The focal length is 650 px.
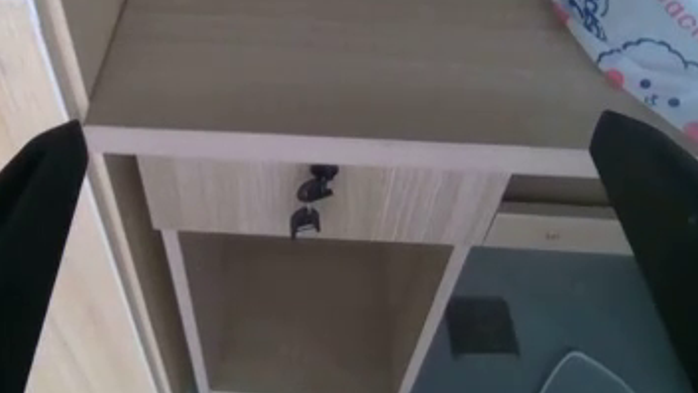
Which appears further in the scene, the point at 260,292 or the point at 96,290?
the point at 260,292

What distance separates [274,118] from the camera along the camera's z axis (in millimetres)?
475

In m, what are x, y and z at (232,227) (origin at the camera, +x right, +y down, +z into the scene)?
(-0.106, 0.028, 0.574)

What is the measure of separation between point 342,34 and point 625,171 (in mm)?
438

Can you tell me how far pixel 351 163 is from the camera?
0.485 metres

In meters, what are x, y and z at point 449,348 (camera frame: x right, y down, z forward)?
(0.168, 0.262, 1.155)

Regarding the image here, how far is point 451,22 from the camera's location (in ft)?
1.843

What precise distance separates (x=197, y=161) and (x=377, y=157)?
14.1 cm

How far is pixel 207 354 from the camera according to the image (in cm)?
88.8

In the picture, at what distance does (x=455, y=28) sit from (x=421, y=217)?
0.536 feet

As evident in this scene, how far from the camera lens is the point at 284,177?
1.681ft

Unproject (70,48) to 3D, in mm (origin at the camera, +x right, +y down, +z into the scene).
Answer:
(-192, -101, 420)

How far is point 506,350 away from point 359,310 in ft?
0.927

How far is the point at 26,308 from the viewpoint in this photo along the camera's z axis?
9.9 centimetres

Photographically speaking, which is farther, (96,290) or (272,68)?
(96,290)

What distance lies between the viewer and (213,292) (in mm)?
883

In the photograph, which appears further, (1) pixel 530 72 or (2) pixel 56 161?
(1) pixel 530 72

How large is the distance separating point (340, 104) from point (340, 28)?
89 millimetres

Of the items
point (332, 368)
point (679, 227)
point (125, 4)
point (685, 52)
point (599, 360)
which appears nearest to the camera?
point (679, 227)

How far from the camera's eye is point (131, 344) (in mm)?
745

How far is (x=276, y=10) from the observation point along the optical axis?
55.1 centimetres

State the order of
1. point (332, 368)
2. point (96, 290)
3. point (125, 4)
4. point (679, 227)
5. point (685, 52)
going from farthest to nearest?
point (332, 368), point (96, 290), point (125, 4), point (685, 52), point (679, 227)

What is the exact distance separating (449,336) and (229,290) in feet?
1.298
